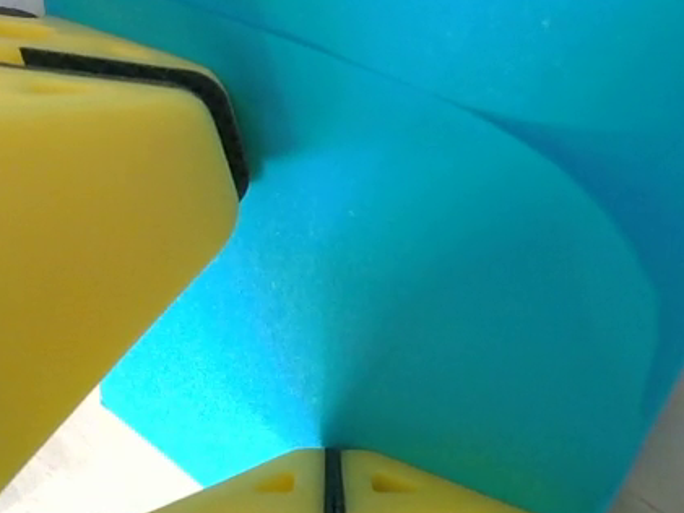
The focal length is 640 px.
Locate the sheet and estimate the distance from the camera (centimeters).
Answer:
(463, 288), 6.6 centimeters

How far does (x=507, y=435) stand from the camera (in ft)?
0.232

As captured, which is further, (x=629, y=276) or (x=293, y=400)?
(x=293, y=400)

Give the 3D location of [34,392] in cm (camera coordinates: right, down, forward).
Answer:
(-2.5, 1.1, 5.1)

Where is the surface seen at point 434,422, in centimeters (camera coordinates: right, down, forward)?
(1.1, 2.0, 7.7)

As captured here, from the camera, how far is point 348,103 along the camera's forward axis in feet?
0.210

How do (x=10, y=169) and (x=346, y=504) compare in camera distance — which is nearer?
(x=10, y=169)

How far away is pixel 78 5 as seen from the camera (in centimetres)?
8.6

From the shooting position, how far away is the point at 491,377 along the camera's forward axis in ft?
0.225

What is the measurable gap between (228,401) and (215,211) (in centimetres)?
5.1

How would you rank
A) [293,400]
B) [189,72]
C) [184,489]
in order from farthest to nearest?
[184,489], [293,400], [189,72]

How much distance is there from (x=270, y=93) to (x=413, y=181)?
0.063 ft

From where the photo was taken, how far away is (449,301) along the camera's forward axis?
68mm

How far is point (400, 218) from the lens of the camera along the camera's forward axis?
0.219ft

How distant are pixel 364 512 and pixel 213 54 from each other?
5.4cm

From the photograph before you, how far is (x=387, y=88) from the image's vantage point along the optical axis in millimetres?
61

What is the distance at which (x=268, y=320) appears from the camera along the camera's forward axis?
88 millimetres
